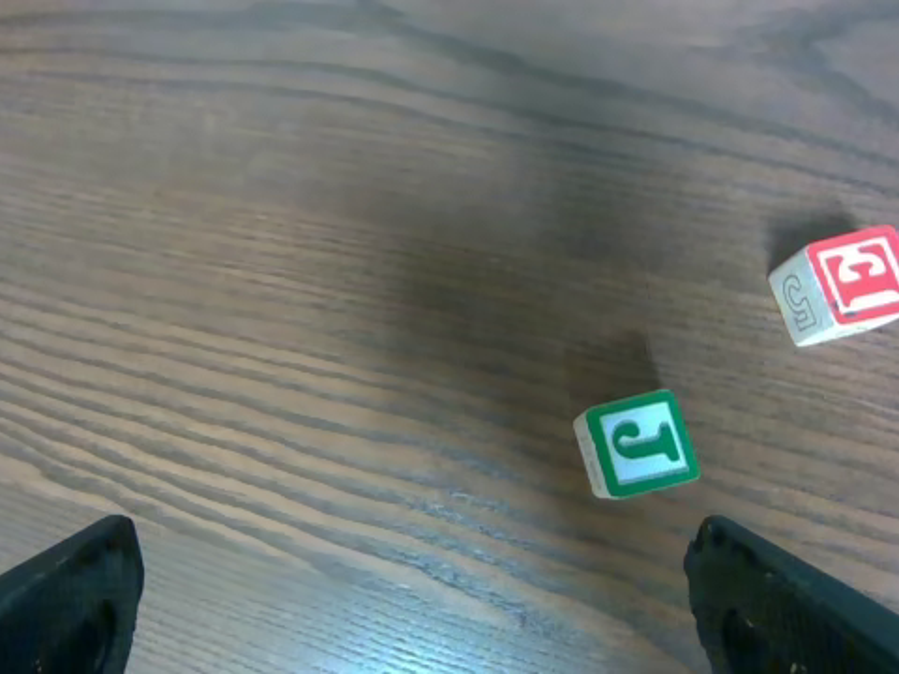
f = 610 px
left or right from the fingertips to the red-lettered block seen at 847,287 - right
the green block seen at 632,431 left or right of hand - right
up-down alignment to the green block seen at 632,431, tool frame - down: 4.2 cm
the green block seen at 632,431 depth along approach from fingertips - 9.3 cm
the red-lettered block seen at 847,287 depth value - 19.9 cm
